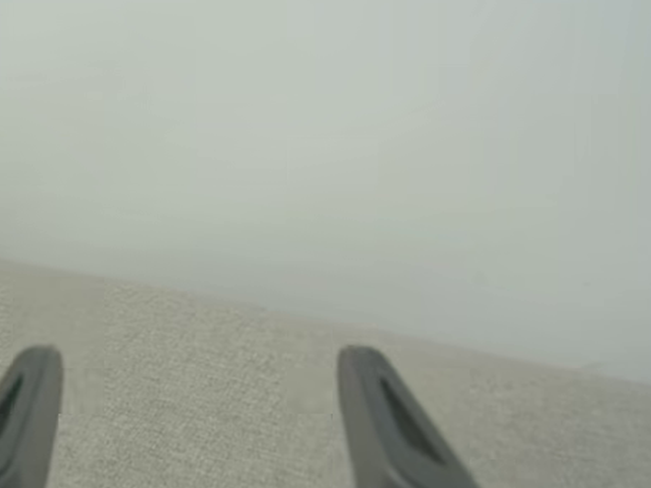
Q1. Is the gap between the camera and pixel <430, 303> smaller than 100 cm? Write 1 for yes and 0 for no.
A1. 1

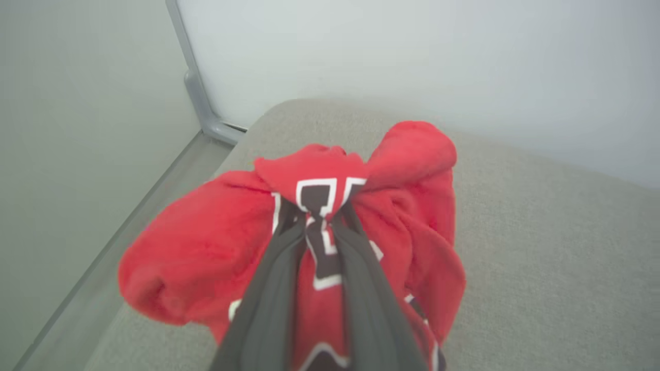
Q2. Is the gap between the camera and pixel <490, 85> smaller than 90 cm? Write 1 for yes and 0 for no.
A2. 1

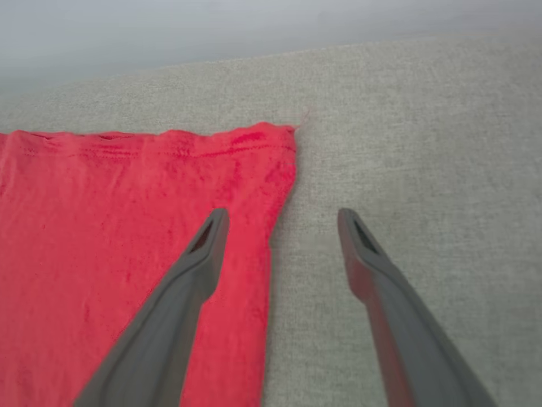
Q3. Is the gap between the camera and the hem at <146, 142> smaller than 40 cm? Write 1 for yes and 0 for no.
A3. 1

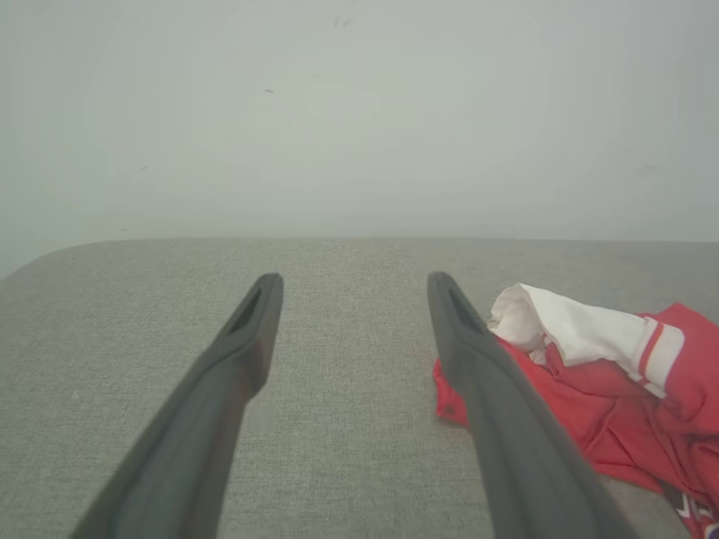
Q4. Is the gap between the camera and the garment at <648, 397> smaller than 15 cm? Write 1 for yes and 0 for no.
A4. 0

